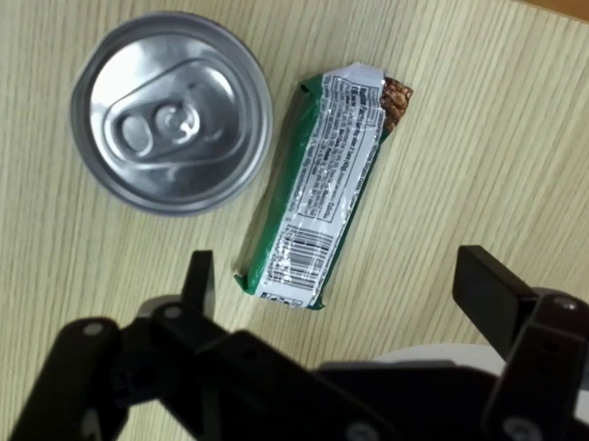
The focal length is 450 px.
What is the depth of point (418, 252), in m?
0.254
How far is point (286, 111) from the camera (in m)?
0.224
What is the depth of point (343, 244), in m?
0.249
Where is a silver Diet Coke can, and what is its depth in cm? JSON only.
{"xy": [171, 103], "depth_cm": 11.8}
